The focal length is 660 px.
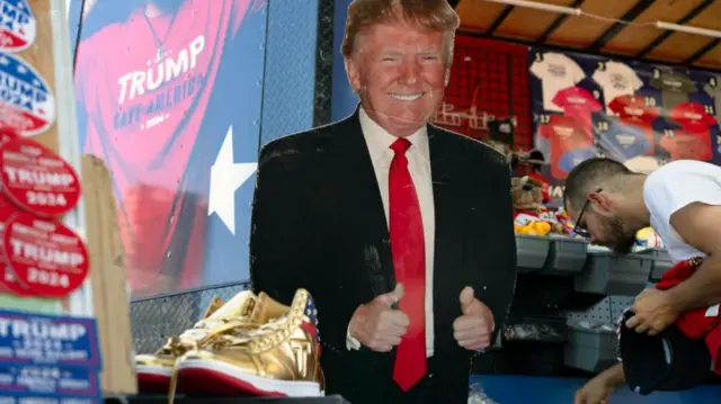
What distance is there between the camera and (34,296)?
25.0 inches

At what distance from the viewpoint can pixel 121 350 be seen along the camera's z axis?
68cm

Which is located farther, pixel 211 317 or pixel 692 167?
pixel 692 167

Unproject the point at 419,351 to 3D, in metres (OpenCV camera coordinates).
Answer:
(0.14, 0.35, 1.52)

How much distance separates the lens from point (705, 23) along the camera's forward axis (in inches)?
184

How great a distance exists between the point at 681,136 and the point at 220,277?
3.98 meters

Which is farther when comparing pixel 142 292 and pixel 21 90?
pixel 142 292

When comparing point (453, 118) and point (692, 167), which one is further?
point (453, 118)

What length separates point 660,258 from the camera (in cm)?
238

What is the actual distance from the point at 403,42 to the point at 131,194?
4.02ft

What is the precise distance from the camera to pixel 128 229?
2.26 metres

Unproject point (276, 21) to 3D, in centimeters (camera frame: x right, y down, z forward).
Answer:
(-25, -54, 199)

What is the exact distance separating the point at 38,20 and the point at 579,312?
2.09 metres

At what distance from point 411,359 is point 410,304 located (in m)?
0.13

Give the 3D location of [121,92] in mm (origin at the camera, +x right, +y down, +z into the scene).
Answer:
(-905, -413, 2490)

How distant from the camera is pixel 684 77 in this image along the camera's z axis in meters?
4.98

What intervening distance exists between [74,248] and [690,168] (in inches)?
62.5

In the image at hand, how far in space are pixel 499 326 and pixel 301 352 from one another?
0.78 meters

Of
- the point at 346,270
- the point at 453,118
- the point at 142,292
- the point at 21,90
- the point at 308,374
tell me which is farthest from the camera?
the point at 453,118

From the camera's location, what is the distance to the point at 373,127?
5.46 feet

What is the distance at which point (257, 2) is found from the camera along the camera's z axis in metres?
2.08

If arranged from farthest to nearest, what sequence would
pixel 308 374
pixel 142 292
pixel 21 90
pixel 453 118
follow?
pixel 453 118 → pixel 142 292 → pixel 308 374 → pixel 21 90

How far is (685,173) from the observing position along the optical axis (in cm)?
173
